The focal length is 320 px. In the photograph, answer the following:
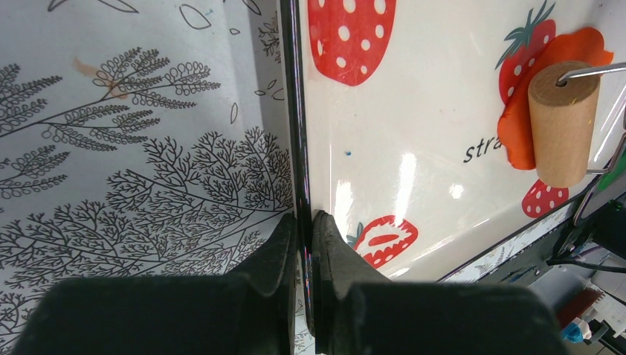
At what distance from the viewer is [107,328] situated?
0.030m

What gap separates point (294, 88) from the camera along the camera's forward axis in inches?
4.52

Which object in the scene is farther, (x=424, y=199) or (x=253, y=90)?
(x=424, y=199)

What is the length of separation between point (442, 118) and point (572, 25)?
0.103 m

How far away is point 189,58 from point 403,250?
17.7cm

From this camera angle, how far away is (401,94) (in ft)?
0.479

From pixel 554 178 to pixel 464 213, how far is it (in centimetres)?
6.4

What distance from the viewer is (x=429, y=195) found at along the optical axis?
0.199 metres

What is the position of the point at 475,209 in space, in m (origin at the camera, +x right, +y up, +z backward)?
(0.124, -0.024, -0.242)

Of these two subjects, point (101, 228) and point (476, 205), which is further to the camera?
point (476, 205)

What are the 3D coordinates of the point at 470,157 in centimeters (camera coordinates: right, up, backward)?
(10.1, 1.3, -20.2)

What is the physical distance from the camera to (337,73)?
0.407ft

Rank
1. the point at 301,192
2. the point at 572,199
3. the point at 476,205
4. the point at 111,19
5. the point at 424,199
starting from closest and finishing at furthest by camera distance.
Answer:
the point at 111,19, the point at 301,192, the point at 424,199, the point at 476,205, the point at 572,199

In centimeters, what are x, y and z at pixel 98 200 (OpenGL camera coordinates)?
(-7.0, -0.8, -10.3)

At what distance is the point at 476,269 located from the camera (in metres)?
0.324

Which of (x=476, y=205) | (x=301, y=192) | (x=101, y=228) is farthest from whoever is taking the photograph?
(x=476, y=205)

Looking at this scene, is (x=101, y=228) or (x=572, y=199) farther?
(x=572, y=199)

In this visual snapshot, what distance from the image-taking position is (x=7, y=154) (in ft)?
0.280

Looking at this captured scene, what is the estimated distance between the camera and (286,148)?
131mm

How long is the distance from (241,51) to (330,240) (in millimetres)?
67

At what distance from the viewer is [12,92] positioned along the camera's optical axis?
3.14 inches

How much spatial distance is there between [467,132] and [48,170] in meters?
0.193
